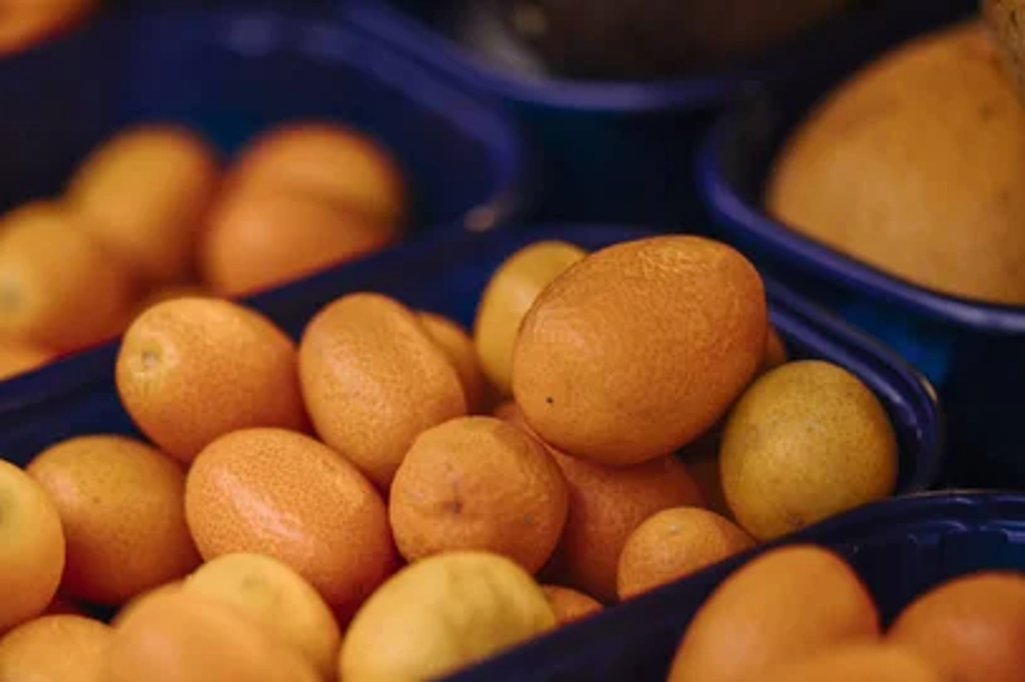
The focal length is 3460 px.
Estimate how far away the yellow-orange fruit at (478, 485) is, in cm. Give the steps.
Endpoints: (388, 494), (570, 494)
True size: about 2.7 cm
Size in pixels = 570 - 388 = 182 px
Depth = focal length * true size / size in pixels = 3460 * 2.7 / 182 = 51.3 cm
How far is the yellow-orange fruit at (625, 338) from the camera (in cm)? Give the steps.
Endpoints: (513, 347), (765, 347)
True size: about 3.8 cm
Size in pixels = 765 - 513 = 252 px
Depth = focal length * true size / size in pixels = 3460 * 3.8 / 252 = 52.2 cm
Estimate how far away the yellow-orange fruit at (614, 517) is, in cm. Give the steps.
Endpoints: (548, 580), (682, 463)
True size: about 2.7 cm
Size in pixels = sqrt((682 - 548)^2 + (580 - 463)^2) = 178 px
Depth = focal length * true size / size in pixels = 3460 * 2.7 / 178 = 52.5 cm
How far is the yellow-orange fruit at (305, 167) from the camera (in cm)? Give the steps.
Endpoints: (237, 157), (407, 200)
True size: about 3.4 cm
Size in pixels = sqrt((407 - 237)^2 + (200 - 157)^2) = 175 px
Depth = focal length * true size / size in pixels = 3460 * 3.4 / 175 = 67.2 cm
